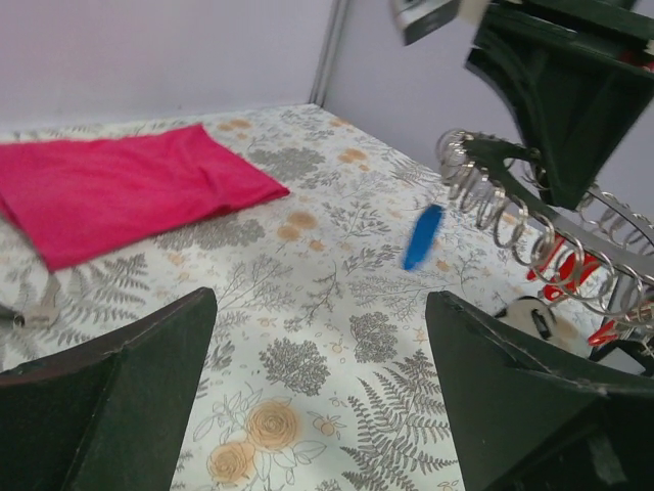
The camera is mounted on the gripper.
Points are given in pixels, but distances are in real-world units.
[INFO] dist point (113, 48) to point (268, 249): 404 millimetres
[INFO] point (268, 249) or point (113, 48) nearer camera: point (268, 249)
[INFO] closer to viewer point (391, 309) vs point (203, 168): point (391, 309)
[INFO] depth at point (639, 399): 51 millimetres
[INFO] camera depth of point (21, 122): 542 millimetres
